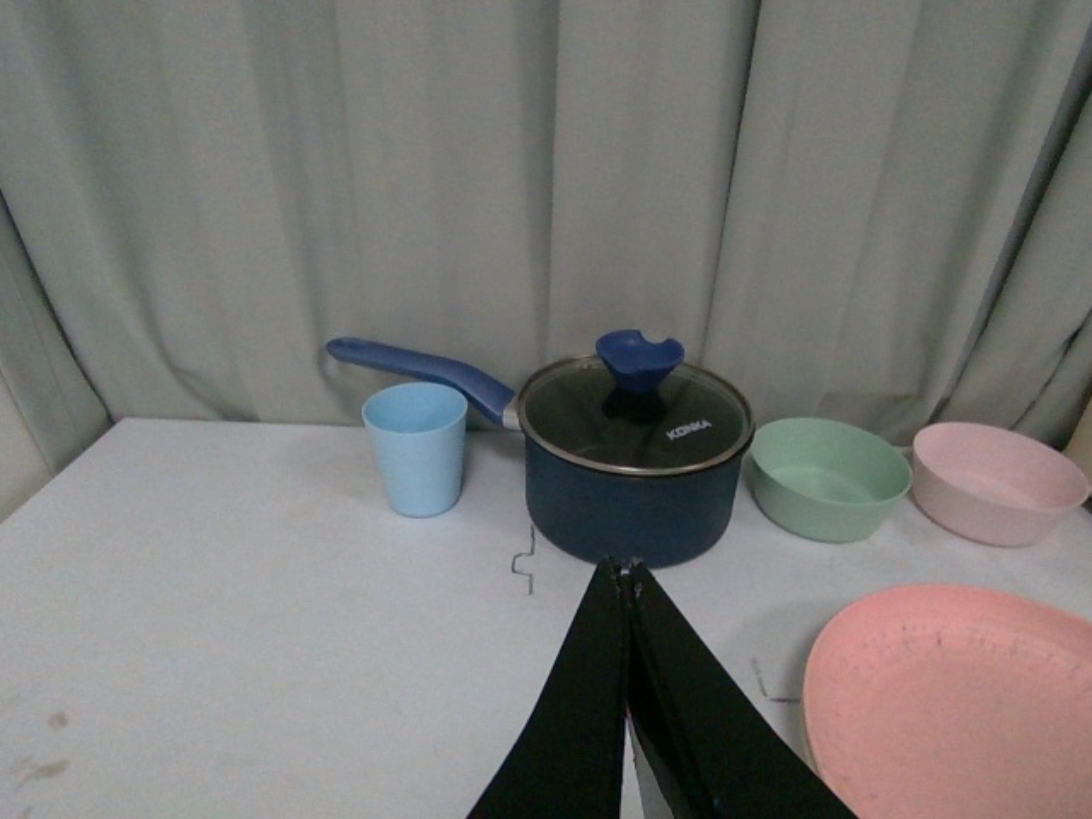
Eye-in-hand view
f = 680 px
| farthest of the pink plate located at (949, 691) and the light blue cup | The light blue cup |
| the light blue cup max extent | 10.4 centimetres |
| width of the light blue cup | 6.5 centimetres |
